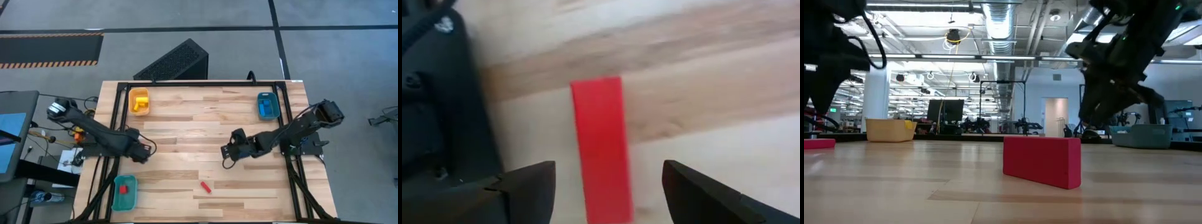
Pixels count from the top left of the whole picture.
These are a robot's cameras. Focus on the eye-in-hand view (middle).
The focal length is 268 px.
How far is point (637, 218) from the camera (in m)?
0.184
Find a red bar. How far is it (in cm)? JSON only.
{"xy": [602, 148], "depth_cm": 16.2}
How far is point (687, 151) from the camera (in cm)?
17.4
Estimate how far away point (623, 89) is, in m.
0.170
